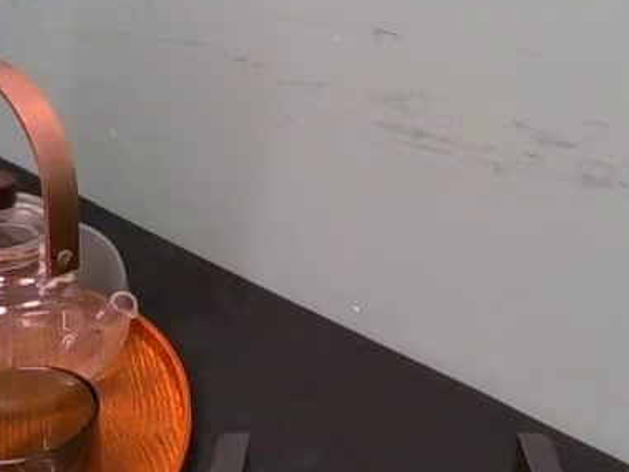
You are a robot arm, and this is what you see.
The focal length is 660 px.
**Question:** The surface at (x=445, y=374) from the surface at (x=410, y=62), distance? Roughly is fine.
**Answer:** 220 mm

**Question:** Measure how far the surface at (x=478, y=314) and the surface at (x=427, y=459) are from each other. Roughly is fine.
**Answer:** 111 mm

**Question:** Seen from the camera, which is farther off, the surface at (x=478, y=314) or the surface at (x=133, y=223)?
**Answer:** The surface at (x=133, y=223)

**Question:** Can you tell me which is farther away, the surface at (x=503, y=98) or the surface at (x=445, y=374)?
**Answer:** The surface at (x=445, y=374)

**Question:** camera to the surface at (x=410, y=62) distance pls
Roughly is fine.
**Answer:** 432 mm

**Question:** how far away is the surface at (x=113, y=281) from the camera in this shot
Roughly is fine.
**Answer:** 397 mm

